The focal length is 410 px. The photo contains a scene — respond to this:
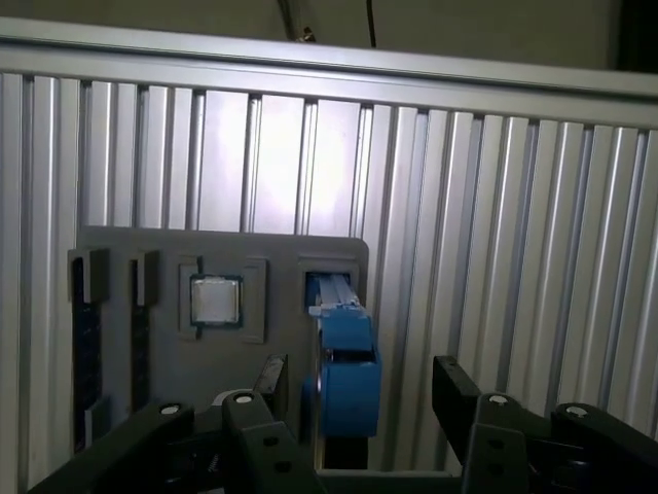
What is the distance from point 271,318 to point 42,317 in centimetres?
17.1

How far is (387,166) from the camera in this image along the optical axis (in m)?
0.288

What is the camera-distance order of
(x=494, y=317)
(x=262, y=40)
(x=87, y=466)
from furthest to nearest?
(x=494, y=317) > (x=262, y=40) > (x=87, y=466)

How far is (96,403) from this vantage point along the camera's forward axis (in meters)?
0.282

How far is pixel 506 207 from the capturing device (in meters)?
0.291

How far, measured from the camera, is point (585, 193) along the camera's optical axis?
0.959 feet

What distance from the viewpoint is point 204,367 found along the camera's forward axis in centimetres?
29.3

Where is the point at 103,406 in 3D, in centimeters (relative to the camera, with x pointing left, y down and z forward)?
(16.1, 10.9, 28.6)

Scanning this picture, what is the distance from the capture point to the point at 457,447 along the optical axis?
4.58 inches

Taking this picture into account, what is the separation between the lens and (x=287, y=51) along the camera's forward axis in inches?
10.93

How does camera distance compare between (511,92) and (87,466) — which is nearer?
(87,466)

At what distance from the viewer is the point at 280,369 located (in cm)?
13.3

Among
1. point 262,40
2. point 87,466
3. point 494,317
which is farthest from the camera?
point 494,317

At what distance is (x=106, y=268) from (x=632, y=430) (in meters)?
0.292

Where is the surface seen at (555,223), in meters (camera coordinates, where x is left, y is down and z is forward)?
(-0.164, -0.020, 0.293)

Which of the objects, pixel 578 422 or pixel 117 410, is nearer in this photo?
pixel 578 422

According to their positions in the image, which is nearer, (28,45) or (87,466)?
(87,466)

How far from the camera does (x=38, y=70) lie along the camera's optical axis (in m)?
0.279

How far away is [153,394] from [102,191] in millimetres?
151

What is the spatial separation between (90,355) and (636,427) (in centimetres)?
40.7

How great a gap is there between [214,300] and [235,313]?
0.017 m

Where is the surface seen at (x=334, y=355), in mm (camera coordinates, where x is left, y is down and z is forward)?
(-2, 36, 140)

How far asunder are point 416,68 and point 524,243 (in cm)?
14.6
